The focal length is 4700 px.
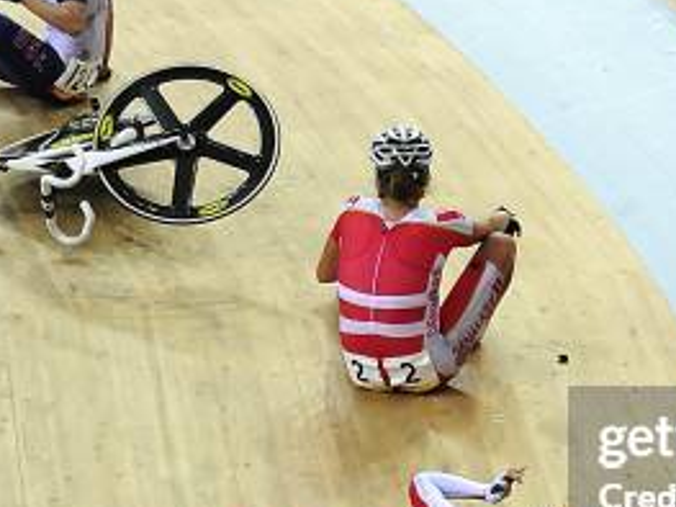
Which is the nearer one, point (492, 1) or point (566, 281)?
point (566, 281)

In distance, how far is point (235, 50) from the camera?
15.5 m

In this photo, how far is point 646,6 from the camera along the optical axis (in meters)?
15.9

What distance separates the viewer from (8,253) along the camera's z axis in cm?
1348

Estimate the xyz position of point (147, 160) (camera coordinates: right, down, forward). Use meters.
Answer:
(-0.55, -0.27, 13.55)

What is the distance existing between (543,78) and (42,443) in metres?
3.87

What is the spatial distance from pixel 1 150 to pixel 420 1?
2693 mm

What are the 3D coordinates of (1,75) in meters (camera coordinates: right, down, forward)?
(-1.05, -0.55, 14.70)

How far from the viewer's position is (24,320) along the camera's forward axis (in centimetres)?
1291

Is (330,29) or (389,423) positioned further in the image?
(330,29)

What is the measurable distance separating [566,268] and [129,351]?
1.49 metres

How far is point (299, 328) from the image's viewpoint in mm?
13058

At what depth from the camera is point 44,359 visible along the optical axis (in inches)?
496

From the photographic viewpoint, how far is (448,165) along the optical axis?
47.3 ft

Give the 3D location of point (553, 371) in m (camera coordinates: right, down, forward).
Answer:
(0.59, 0.32, 12.72)

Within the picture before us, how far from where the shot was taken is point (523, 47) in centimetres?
1571

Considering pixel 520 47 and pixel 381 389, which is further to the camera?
pixel 520 47

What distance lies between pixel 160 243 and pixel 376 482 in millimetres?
2024

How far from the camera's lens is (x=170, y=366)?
12.7 m

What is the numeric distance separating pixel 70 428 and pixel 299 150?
8.70 ft

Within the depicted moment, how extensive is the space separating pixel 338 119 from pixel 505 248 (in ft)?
8.52
